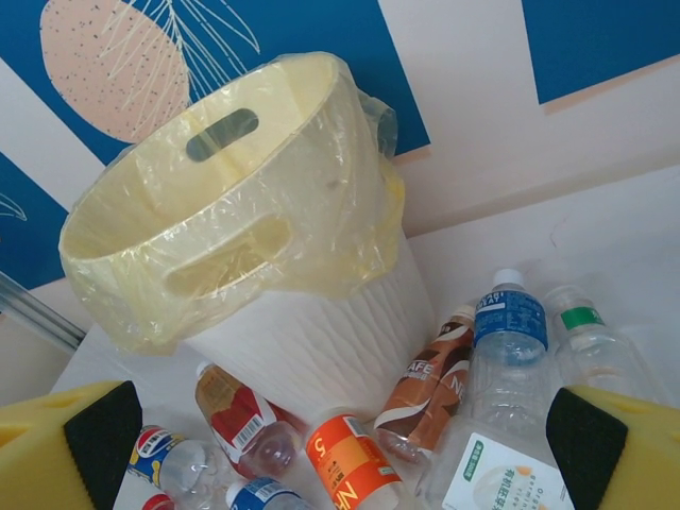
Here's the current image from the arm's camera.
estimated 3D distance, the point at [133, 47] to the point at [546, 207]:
52.0 centimeters.
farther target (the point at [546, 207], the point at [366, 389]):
The point at [546, 207].
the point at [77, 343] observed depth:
86.4 centimeters.
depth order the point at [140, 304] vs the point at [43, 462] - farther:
The point at [140, 304].
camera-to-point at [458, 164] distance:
52.2 centimeters.
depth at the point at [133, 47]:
45.7 centimeters.
